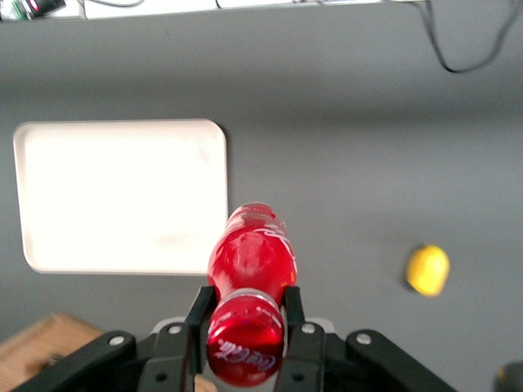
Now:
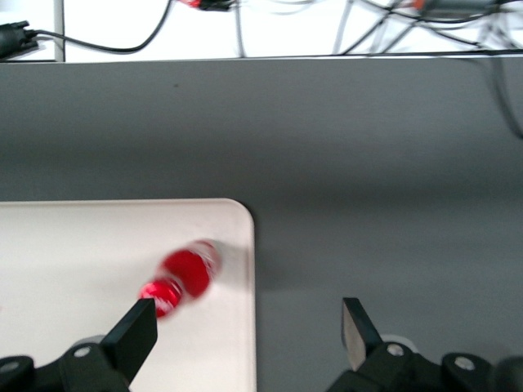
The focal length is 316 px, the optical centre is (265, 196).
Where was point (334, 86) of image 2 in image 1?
[290, 30]
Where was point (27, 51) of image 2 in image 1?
[58, 9]
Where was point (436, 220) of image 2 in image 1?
[369, 138]
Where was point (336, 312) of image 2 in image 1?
[287, 206]
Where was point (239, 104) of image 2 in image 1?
[215, 47]
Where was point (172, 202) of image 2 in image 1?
[168, 123]
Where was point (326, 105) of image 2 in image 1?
[283, 46]
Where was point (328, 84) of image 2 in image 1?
[285, 28]
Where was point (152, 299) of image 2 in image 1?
on the gripper
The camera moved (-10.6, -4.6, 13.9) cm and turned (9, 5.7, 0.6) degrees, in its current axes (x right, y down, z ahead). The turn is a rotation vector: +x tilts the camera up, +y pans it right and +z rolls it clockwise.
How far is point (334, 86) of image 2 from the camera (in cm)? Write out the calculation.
Match in image 1: (290, 30)
Lens distortion: small
Without the rotation = (290, 30) rotated by (-9, -5.7, -0.6) degrees = (256, 89)
Parallax in x = 256 - 334 = -78 px
Pixels from centre = 256 - 265 = -9 px
Depth = (focal length · move right - pixels from centre · move ahead) / parallax = (316 · (-10.6) - (-9) · 13.9) / (-78) = (-3349.6 - (-125.1)) / (-78) = -3224.5 / (-78) = 41.3 cm
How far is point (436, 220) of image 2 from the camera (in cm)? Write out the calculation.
Match in image 1: (369, 138)
Lens distortion: small
Without the rotation = (369, 138) rotated by (-9, -5.7, -0.6) degrees = (333, 188)
Parallax in x = 333 - 436 = -103 px
Pixels from centre = 333 - 265 = 68 px
Depth = (focal length · move right - pixels from centre · move ahead) / parallax = (316 · (-10.6) - 68 · 13.9) / (-103) = (-3349.6 - 945.2) / (-103) = -4294.8 / (-103) = 41.7 cm
